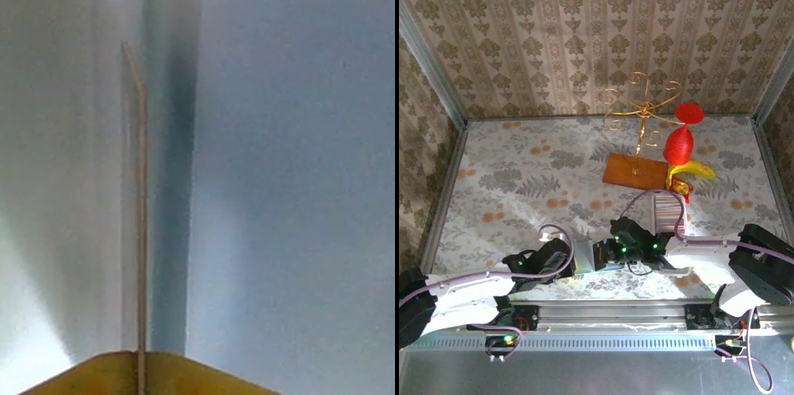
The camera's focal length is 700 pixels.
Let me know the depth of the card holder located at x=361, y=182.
around 10.0 cm
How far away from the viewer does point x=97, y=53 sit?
around 12.1 cm
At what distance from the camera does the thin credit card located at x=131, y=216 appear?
around 12.8 cm
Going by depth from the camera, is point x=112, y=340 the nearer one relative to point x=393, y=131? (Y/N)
N
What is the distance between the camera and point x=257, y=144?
around 10.6 cm
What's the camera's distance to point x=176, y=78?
around 11.2 cm
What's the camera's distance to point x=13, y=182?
around 13.4 cm
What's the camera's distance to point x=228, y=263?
around 11.3 cm
